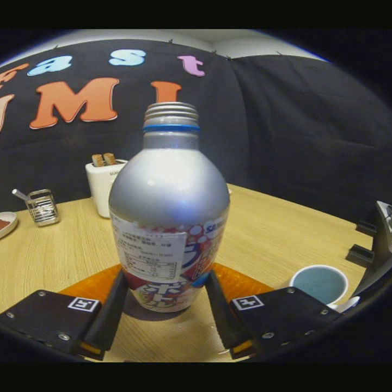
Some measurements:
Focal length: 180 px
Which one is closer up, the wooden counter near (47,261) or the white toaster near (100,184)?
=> Looks like the wooden counter.
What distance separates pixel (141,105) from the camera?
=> Maybe 584 millimeters.
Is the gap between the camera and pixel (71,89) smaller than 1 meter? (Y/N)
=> Y
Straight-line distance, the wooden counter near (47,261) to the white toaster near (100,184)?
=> That's roughly 227 millimeters.
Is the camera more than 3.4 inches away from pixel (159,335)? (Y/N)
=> Y
